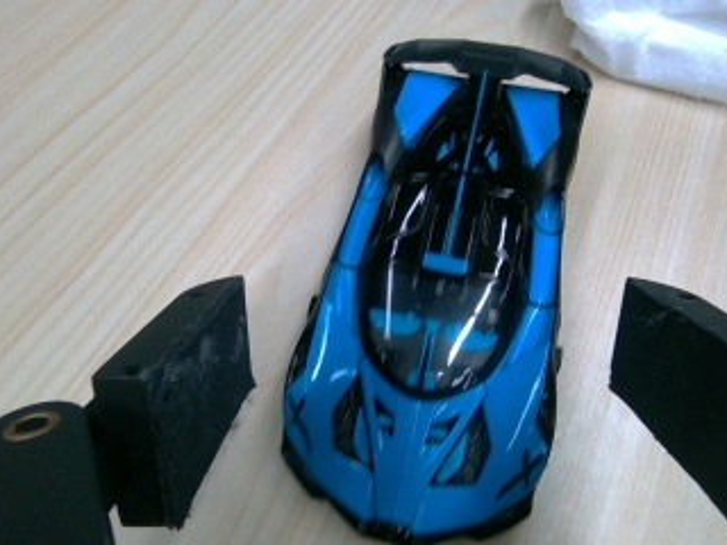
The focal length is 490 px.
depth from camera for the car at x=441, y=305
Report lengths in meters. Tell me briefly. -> 0.129 metres from the camera.
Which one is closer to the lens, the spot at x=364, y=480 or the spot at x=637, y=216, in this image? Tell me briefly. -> I'd say the spot at x=364, y=480.
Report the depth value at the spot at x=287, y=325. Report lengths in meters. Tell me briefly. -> 0.158 metres.
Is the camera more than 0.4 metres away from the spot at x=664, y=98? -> no
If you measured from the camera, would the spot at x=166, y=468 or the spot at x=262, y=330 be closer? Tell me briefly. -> The spot at x=166, y=468 is in front.
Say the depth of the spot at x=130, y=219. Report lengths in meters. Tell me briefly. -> Close to 0.181 metres.
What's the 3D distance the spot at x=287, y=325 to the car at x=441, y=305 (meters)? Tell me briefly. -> I get 0.054 metres.
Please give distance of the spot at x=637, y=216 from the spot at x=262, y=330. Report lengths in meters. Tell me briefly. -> About 0.134 metres, straight-line.
